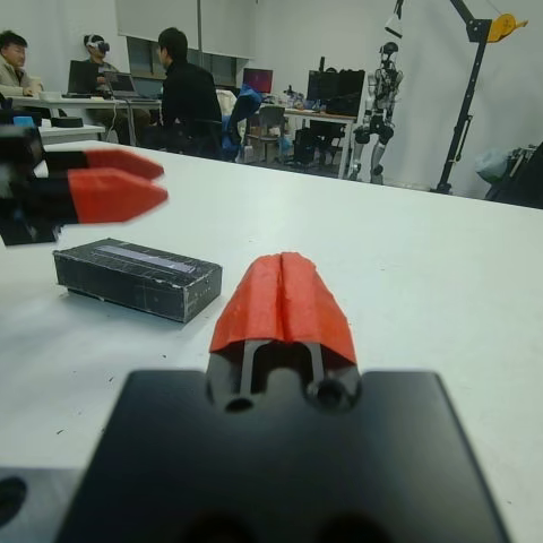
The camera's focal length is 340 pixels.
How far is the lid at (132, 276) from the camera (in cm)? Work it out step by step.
Physical span ≈ 12.1 cm
Edges: (54, 257), (215, 297)
Apparent span = √((215 − 54)² + (297 − 257)²) = 166 px
Distance = focal length × physical span ÷ apparent span = 340 × 12.1 ÷ 166 = 24.8 cm
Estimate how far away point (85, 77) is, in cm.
238.4
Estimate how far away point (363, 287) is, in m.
0.30
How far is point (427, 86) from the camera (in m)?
2.50
